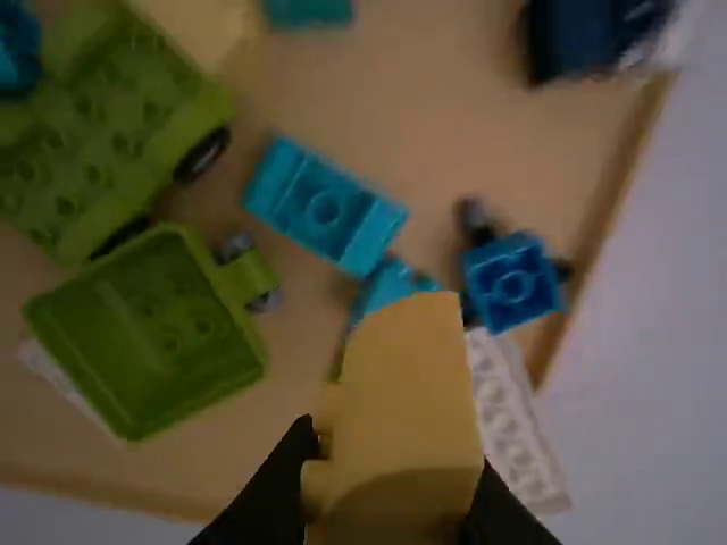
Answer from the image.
Q: Which is nearer in depth, point (679, 376) or point (242, 218)? Answer in a sentence.
A: In the comparison between point (679, 376) and point (242, 218), the closer to the camera is point (242, 218).
Q: How much depth separates point (598, 21) from point (492, 367) (inches)? Round it. Answer in a sentence.
A: Behind point (598, 21), at a greater camera distance, sits point (492, 367), by 2 in.
Q: Let me know the depth of point (178, 474). Answer in inches. Round it. Answer in a sentence.
A: Looking through the camera, point (178, 474) is about 9 in away.
Q: If I'm looking through this camera, how far away is point (539, 215) (inches)? Round it. Answer in a sentence.
A: From the lens, point (539, 215) is about 8 in away.
Q: Find the distance between point (504, 391) and the camera. Answer in inches. Round it. Answer in a sentence.
A: Seen from the camera, point (504, 391) lies at a depth of 8 in.
